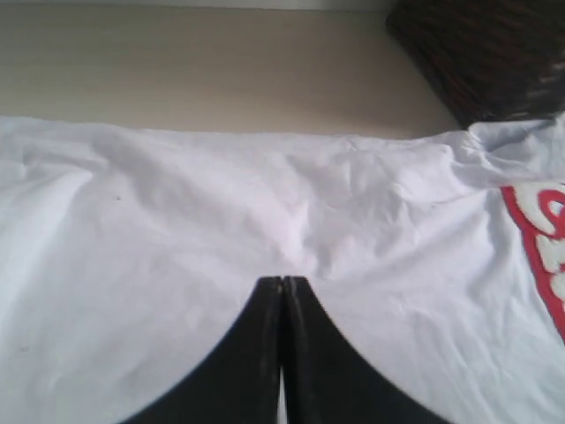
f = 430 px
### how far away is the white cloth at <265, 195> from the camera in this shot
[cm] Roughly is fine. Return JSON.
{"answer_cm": 34}

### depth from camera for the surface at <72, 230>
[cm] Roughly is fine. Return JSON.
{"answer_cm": 29}

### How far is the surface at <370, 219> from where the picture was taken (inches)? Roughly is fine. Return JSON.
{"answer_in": 13}

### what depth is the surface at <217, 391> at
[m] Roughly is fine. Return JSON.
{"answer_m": 0.07}

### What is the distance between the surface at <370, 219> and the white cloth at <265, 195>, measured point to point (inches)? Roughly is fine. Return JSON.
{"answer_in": 3}

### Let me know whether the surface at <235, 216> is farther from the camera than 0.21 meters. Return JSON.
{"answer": true}

